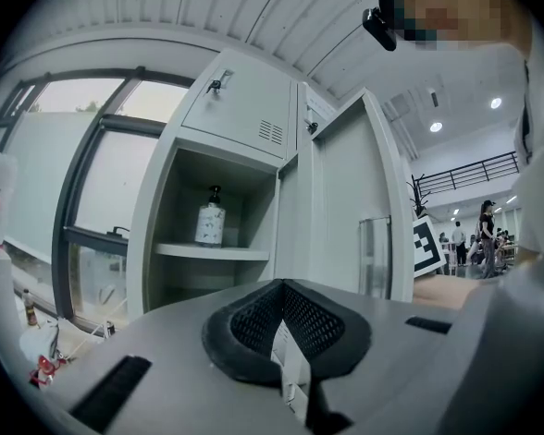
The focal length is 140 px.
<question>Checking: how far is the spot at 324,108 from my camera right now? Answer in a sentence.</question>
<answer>Seen from the camera, the spot at 324,108 lies at a depth of 47.3 centimeters.</answer>
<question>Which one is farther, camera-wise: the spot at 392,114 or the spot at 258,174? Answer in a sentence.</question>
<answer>Comparing how far the spot at 392,114 and the spot at 258,174 are from the camera, the farther is the spot at 392,114.</answer>
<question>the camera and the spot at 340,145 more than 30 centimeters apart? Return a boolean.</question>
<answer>false</answer>
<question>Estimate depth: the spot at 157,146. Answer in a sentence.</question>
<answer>The spot at 157,146 sits 21.0 centimeters from the camera.</answer>
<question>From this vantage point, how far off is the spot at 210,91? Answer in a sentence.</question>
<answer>The camera is separated from the spot at 210,91 by 26.6 centimeters.</answer>
